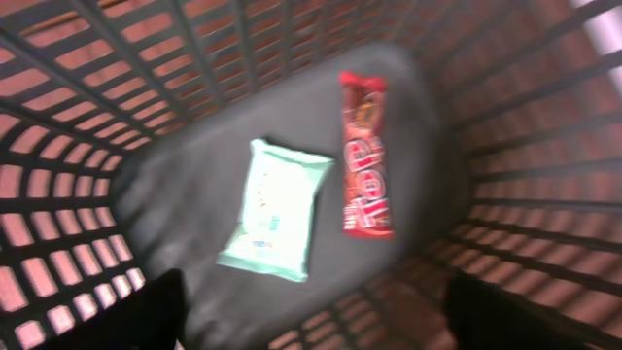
1. Along the approach direction, how far is the teal packet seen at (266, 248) past the fingertips?
(a) 33.0 centimetres (b) 18.8 centimetres (c) 10.7 centimetres (d) 57.8 centimetres
(b)
2. Which way to the teal packet from the tool tip, left or right?
(a) right (b) left
(b)
